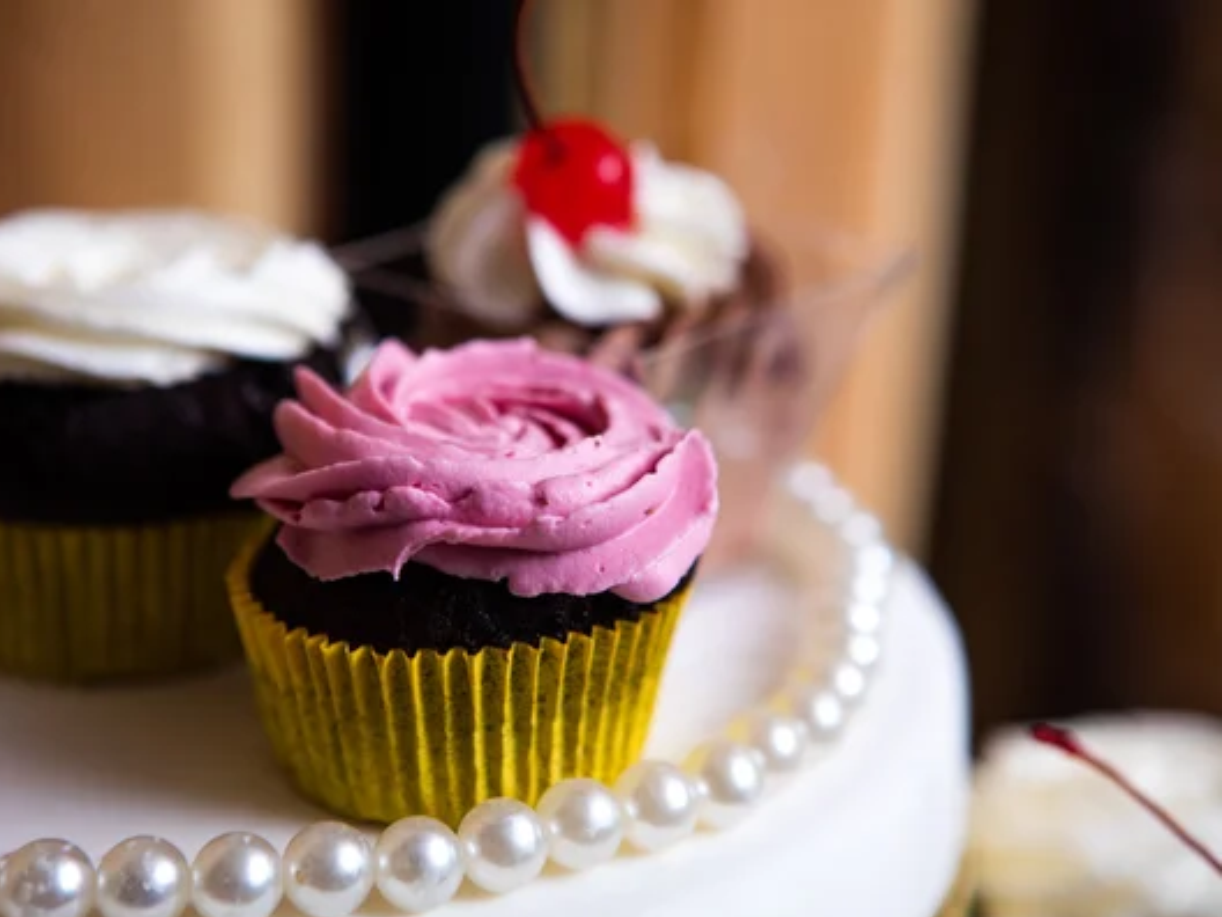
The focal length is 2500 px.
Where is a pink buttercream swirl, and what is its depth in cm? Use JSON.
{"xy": [489, 475], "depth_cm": 35.0}
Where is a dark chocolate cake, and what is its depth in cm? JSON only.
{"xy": [427, 610], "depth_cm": 35.2}
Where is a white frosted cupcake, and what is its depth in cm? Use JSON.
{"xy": [100, 429], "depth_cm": 39.2}
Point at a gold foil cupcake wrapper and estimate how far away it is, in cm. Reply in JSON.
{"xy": [447, 709], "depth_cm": 35.7}
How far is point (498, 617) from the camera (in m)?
0.353
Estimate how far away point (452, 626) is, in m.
0.352
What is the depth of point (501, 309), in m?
0.441
